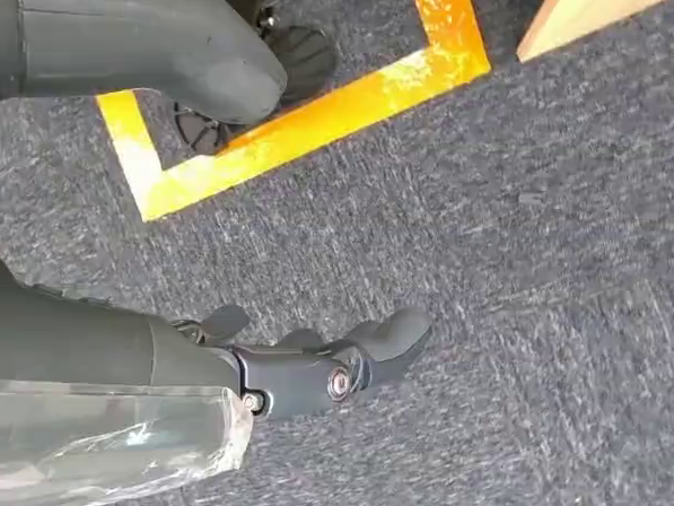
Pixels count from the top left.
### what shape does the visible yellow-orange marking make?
an angular, open u shape

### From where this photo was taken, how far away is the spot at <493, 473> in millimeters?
Roughly 628 mm.

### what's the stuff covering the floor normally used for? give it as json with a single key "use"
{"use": "covering a floor to make it softer and quieter to walk on"}

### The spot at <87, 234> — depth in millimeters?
Roughly 694 mm.

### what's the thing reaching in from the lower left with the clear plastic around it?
it's a dark grey robot arm with a jointed hand at the end.

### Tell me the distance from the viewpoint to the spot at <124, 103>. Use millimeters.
Roughly 660 mm.

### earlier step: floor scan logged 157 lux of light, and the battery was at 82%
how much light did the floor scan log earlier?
the floor scan logged 157 lux.

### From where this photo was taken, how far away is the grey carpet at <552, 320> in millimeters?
Roughly 598 mm.

